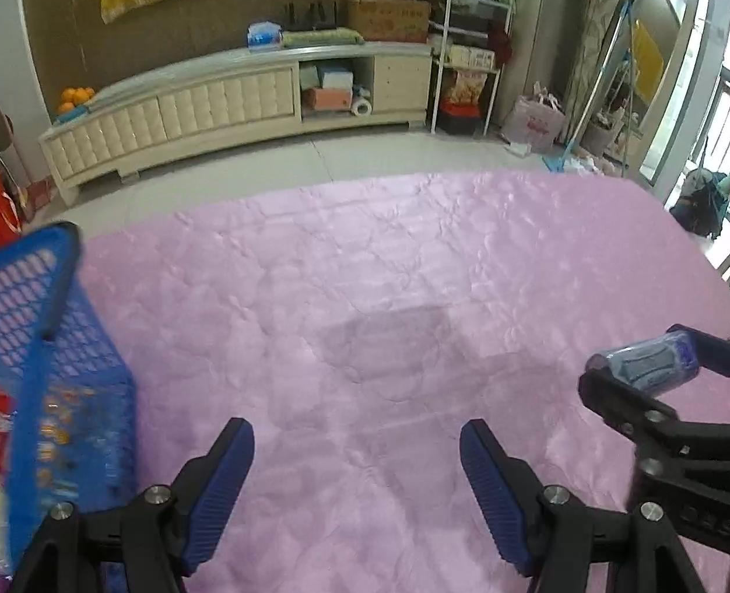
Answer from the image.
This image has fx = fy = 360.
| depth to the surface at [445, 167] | 51 in |
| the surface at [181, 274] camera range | 11 in |
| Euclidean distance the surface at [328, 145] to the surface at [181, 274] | 48 in |
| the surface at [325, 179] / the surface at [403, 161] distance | 13 in |
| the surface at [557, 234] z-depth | 14 in |
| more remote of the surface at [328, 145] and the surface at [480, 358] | The surface at [328, 145] |
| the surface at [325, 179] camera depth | 47 in |
